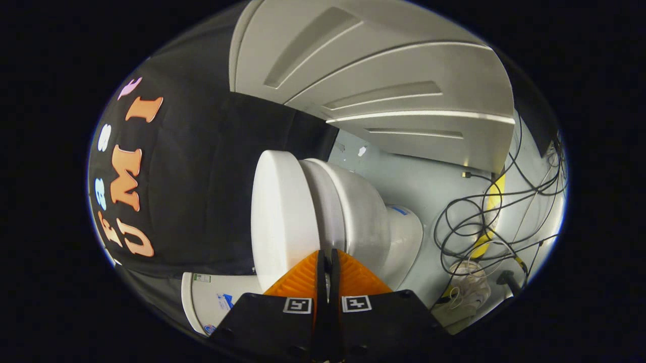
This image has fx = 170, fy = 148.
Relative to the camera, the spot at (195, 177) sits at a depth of 0.576m.
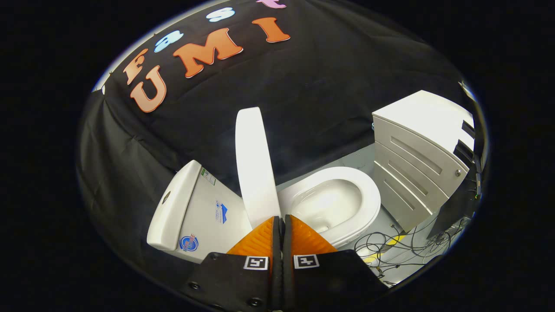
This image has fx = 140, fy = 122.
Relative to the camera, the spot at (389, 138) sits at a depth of 0.396m.
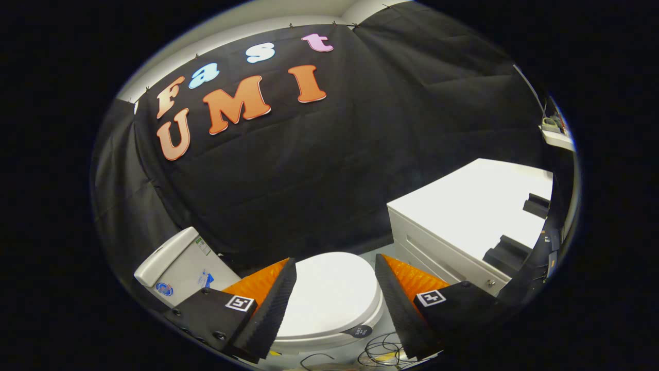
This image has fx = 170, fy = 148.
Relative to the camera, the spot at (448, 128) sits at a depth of 0.790m.
